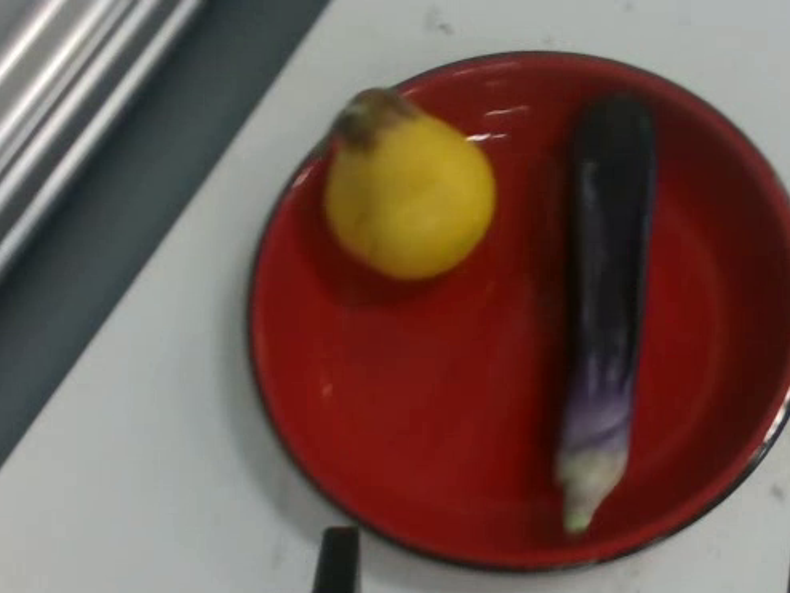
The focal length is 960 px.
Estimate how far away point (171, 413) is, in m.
0.452
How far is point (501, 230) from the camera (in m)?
0.456
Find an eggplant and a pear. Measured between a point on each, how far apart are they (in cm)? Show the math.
Eggplant: pixel (606, 302), depth: about 40.6 cm
Pear: pixel (410, 192), depth: about 40.9 cm
Difference across the image: about 9.5 cm
Depth difference = 40.9 - 40.6 = 0.3 cm
Total distance = sqrt(difference across the image^2 + depth difference^2) = sqrt(9.5^2 + 0.3^2) = 9.5 cm
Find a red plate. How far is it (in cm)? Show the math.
Location: (426, 416)
Opposite edges: (317, 485), (751, 142)
Size in the image = sqrt((751 - 317)^2 + (485 - 142)^2) = 553 px
Physical size: about 23.9 cm
Depth = focal length * physical size / size in the image = 960 * 23.9 / 553 = 41.5 cm
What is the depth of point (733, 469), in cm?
38.5
